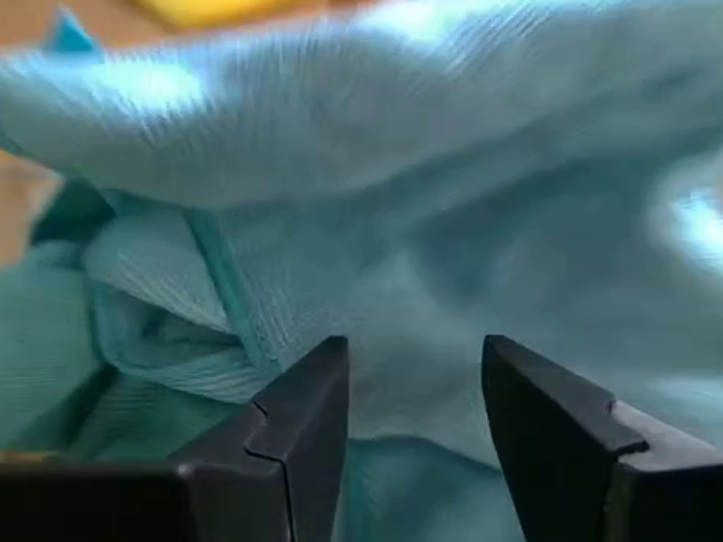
**please estimate depth for the surface at (242,517)**
Depth: 1.7 inches.

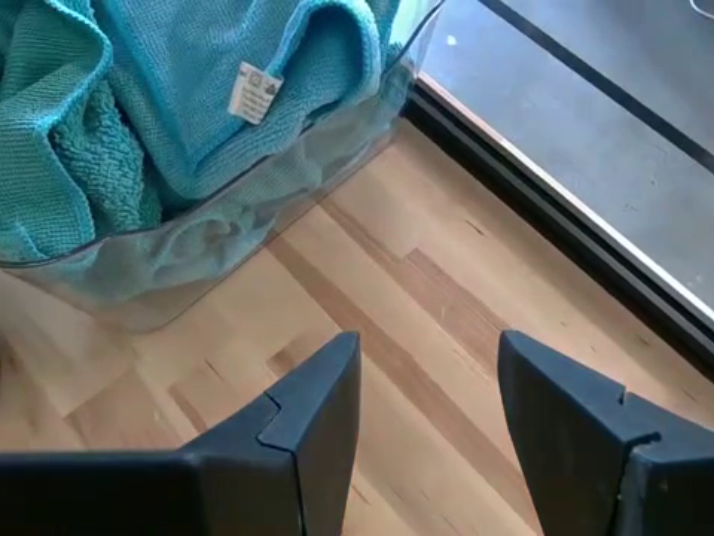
**please estimate depth for the surface at (0,91)**
Depth: 7.5 inches.

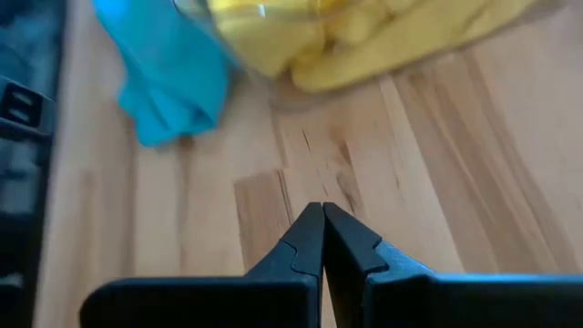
**please estimate depth for the surface at (525,159)**
Depth: 6.8 inches.

